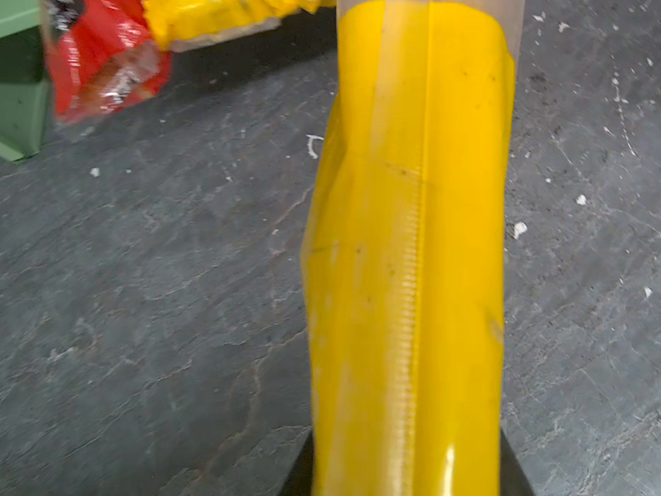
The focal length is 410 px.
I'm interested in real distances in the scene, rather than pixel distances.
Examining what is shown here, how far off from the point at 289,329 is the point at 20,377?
0.653 ft

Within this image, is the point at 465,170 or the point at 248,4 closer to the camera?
the point at 465,170

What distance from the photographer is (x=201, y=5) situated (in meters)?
0.220

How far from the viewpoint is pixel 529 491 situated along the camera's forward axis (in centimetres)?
6.6

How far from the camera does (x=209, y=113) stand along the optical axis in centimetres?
39.6

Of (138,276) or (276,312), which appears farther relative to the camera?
(138,276)

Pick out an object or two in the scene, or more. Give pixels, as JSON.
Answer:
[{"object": "long clear spaghetti bag", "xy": [416, 123]}]

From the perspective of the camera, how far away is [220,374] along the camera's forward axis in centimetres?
31.2

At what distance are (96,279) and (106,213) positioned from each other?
0.055 m

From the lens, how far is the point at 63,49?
0.766 feet

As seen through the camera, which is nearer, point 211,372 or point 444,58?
point 444,58

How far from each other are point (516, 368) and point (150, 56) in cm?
27.7

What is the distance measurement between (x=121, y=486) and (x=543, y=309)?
0.290m

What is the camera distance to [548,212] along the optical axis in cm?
27.8

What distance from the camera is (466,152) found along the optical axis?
0.080m

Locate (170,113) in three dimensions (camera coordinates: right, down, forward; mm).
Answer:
(-147, -123, 408)

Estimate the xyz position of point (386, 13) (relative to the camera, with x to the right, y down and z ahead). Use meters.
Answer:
(0.014, -0.054, 0.093)

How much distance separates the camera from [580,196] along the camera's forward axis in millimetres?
274
